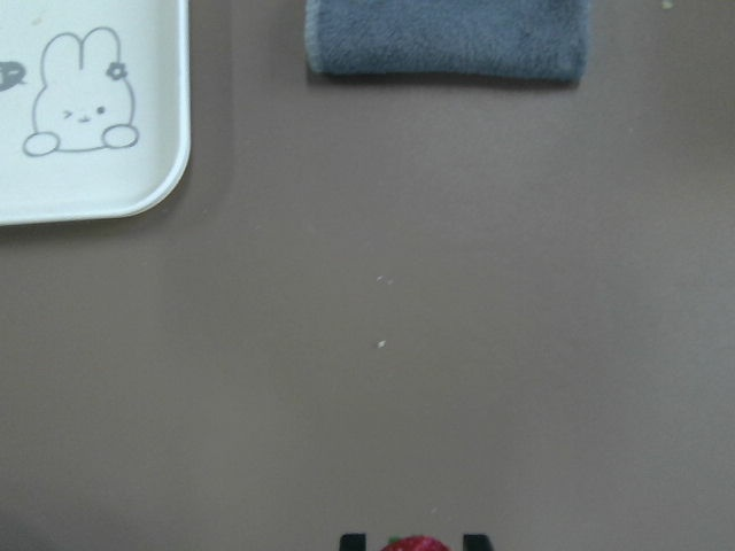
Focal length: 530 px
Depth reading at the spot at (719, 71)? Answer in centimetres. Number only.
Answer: 22.7
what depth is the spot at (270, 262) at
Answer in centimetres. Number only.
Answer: 24.2
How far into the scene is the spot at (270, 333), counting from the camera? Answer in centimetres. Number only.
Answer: 23.9
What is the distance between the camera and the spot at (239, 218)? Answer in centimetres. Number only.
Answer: 24.6
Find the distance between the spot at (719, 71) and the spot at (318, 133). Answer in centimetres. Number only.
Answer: 17.7
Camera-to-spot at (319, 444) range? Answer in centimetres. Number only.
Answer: 23.1
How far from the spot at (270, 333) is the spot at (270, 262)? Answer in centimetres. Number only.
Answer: 3.2
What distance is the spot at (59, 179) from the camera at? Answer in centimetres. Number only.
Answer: 25.6
